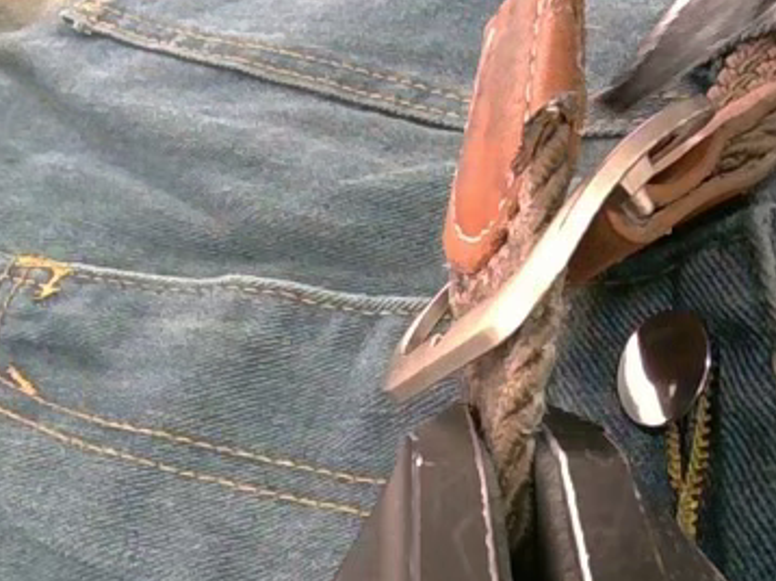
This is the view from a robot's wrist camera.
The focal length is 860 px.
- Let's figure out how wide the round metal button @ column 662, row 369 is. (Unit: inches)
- 0.5 inches
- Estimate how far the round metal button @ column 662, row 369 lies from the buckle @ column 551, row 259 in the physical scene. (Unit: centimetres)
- 3.9 centimetres
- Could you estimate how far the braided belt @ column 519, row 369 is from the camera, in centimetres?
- 8.4 centimetres
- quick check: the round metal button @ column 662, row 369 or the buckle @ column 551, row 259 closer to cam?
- the buckle
